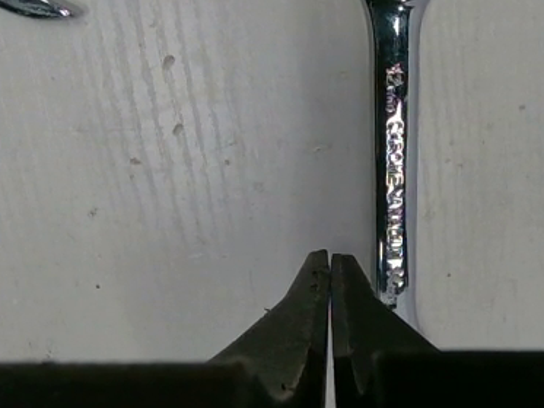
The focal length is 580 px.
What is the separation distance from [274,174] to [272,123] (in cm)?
1.4

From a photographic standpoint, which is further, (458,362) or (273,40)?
(273,40)

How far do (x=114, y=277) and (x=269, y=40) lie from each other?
83mm

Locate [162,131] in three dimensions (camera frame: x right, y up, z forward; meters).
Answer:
(-0.029, 0.019, 0.156)

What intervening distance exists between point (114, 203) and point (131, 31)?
0.05m

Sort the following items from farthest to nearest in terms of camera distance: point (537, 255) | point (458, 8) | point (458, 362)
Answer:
point (537, 255), point (458, 8), point (458, 362)

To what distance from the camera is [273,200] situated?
161 millimetres

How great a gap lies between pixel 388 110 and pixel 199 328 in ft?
0.29

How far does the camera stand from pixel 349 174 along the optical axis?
157 millimetres

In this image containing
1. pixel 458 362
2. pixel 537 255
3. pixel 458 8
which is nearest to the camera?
pixel 458 362

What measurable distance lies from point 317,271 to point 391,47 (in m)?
0.06

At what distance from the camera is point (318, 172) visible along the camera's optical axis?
15.7cm

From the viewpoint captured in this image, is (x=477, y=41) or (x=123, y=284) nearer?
(x=477, y=41)

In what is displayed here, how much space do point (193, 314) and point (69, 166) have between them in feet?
0.18

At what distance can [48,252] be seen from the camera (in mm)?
173

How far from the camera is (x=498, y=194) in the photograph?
15.7 cm

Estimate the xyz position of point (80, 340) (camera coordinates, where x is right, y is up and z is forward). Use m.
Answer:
(-0.058, -0.041, 0.184)

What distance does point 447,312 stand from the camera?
0.17 meters

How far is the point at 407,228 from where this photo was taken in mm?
162

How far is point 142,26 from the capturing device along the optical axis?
5.71 inches

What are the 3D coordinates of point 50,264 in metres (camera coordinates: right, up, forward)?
(-0.064, -0.017, 0.174)

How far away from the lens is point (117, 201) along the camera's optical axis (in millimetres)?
165

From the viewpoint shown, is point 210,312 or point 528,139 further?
point 210,312
